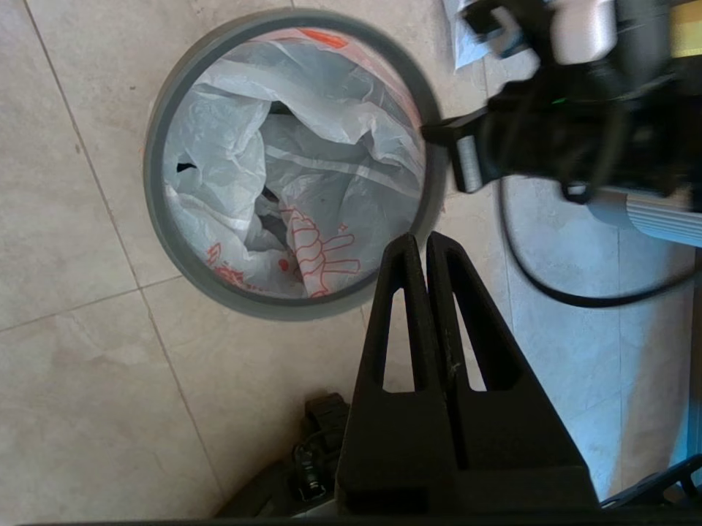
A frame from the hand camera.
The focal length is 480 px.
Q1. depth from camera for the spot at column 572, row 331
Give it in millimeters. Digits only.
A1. 1003

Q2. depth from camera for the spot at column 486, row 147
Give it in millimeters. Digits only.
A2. 308

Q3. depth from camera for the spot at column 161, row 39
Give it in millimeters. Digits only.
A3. 621

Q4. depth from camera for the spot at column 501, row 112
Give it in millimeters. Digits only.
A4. 297

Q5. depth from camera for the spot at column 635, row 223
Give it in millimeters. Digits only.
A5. 790

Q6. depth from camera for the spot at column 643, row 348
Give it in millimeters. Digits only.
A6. 1101

